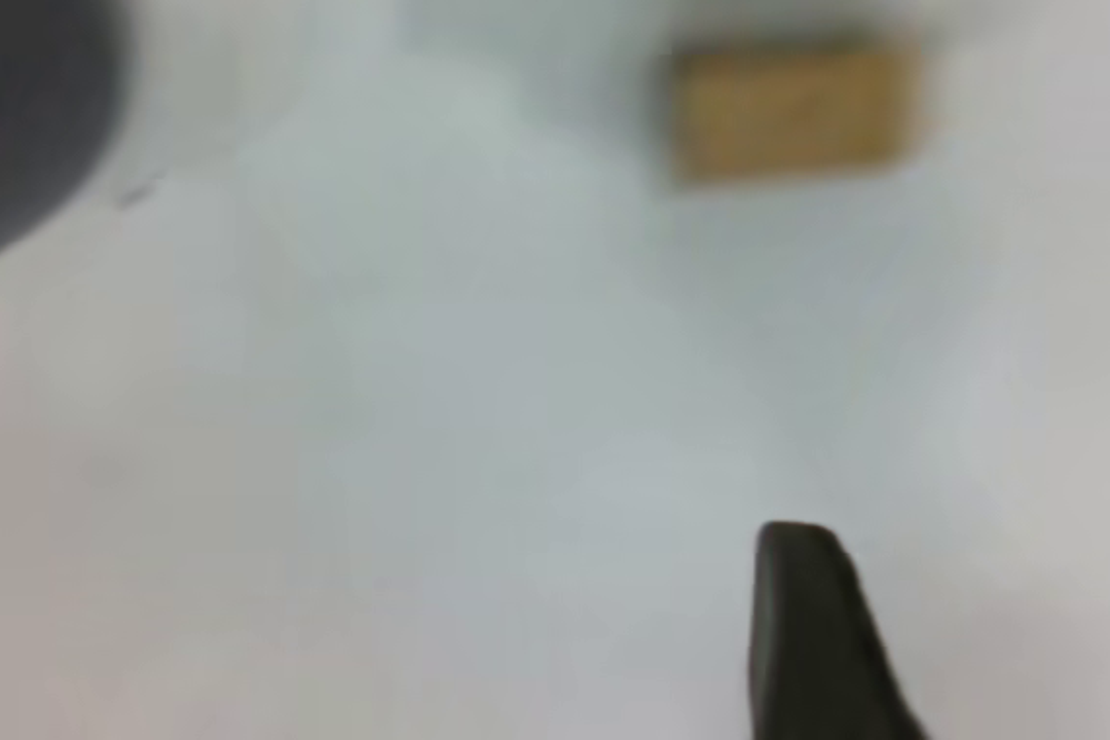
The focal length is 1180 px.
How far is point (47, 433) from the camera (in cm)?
34.8
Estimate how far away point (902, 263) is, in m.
0.338
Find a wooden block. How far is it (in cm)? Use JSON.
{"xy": [762, 111], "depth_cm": 28.6}
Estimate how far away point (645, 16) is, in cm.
30.5
